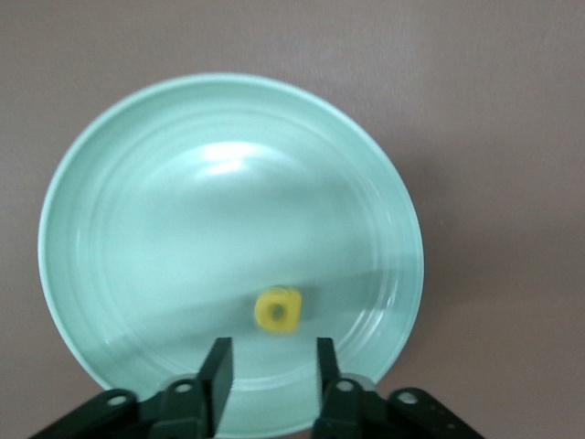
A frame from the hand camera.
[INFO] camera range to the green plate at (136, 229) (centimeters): 19.1
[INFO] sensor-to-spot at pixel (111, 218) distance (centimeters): 18.7
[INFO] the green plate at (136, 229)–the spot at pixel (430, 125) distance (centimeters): 16.7
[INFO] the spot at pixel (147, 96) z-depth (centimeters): 16.0
